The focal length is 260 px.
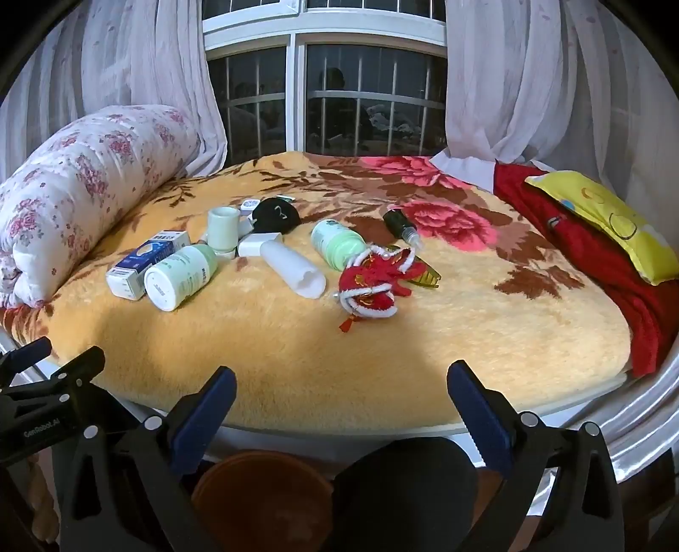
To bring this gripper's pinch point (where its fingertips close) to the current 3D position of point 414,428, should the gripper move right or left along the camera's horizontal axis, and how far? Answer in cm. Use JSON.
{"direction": "right", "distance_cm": 5.2}

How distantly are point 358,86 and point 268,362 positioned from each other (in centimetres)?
84.2

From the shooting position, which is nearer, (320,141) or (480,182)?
(480,182)

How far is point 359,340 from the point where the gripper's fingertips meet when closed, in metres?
0.065

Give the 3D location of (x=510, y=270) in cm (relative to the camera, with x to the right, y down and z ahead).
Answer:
(22.5, -3.2, 29.5)

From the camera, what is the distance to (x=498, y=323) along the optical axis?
0.201m

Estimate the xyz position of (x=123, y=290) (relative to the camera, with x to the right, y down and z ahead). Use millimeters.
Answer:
(-236, -5, 209)

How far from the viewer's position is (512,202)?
512mm

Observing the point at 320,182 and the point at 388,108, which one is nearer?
the point at 320,182

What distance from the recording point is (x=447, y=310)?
0.222 metres

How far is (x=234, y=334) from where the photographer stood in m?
0.190

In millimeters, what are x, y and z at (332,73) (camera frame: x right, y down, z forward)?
(-30, -692, 599)

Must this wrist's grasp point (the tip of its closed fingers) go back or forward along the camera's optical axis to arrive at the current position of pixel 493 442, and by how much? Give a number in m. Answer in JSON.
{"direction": "back", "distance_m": 0.067}

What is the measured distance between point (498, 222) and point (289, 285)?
44.3 cm

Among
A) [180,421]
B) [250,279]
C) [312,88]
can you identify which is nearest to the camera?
[180,421]

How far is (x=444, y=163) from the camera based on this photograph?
62.6 cm

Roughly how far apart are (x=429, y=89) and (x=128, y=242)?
0.917m

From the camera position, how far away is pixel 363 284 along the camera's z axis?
0.636 ft

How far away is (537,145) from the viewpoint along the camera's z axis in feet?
1.705

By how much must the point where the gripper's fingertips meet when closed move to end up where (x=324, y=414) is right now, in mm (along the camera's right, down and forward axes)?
(-13, 47, 39)

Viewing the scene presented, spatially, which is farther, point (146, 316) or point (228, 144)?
point (228, 144)

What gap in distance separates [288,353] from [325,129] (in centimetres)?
80.0

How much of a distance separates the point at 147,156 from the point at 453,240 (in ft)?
2.137

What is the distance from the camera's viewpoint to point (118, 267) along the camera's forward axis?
0.216 m

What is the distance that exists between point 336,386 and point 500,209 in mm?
552

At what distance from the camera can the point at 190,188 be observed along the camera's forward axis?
1.775 feet

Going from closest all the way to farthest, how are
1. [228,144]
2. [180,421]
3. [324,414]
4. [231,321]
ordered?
[180,421] < [324,414] < [231,321] < [228,144]
